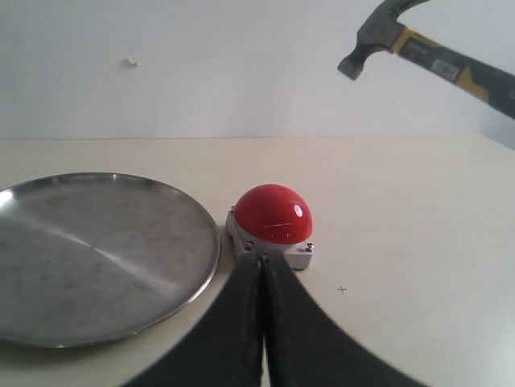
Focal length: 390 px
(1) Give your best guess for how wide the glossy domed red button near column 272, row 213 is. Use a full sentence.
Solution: Side to side, the width of the glossy domed red button near column 272, row 213 is about 88 mm.
